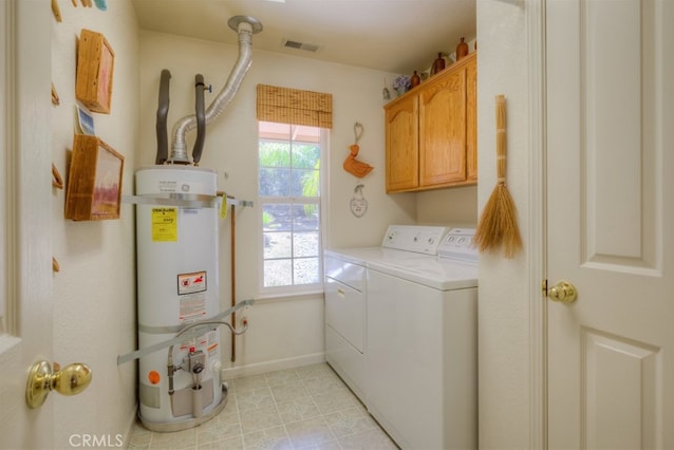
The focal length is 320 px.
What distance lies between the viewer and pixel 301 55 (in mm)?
2582

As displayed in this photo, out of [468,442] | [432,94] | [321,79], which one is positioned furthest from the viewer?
[321,79]

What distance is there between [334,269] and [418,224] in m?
0.99

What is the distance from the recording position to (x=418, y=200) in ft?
9.89

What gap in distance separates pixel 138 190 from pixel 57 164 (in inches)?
35.7

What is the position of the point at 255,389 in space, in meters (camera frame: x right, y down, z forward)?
(-0.59, 1.18, 2.30)

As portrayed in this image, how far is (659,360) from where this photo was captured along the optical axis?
2.80 ft

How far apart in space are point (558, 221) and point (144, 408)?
235 cm

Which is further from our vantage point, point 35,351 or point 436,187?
point 436,187

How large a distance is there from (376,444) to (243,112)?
238 centimetres

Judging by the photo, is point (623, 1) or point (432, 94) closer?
point (623, 1)

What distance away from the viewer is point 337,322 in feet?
8.00

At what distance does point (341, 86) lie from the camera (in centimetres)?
274

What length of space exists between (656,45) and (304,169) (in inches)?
86.0

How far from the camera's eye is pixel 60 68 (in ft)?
3.38

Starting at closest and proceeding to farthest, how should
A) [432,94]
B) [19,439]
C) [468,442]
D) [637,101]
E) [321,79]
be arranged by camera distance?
[19,439] → [637,101] → [468,442] → [432,94] → [321,79]

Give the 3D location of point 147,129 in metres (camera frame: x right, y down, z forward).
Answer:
(-1.33, -0.67, 2.24)

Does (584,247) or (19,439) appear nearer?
(19,439)

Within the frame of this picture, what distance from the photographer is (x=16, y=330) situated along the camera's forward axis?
1.56 feet

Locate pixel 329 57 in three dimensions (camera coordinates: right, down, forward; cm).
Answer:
(-6, -138, 262)

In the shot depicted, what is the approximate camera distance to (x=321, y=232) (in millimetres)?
2758

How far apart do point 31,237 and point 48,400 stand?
31cm

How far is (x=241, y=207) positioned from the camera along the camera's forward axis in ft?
8.12
